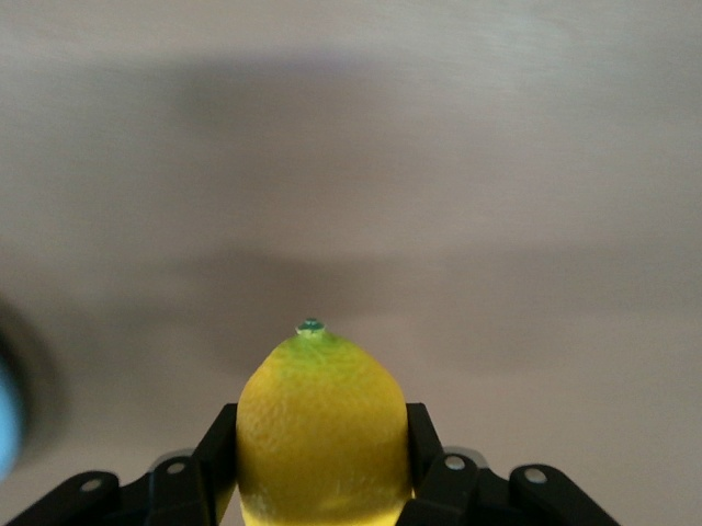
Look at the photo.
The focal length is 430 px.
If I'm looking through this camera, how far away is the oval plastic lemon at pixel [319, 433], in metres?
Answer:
0.122 metres.
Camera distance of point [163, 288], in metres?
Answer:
0.255 metres.
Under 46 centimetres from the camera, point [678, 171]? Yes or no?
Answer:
Yes.
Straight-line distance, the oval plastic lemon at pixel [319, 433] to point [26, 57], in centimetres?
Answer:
22.6 centimetres.
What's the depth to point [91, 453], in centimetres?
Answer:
31.6 centimetres.
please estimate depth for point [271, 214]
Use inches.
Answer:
9.2 inches.
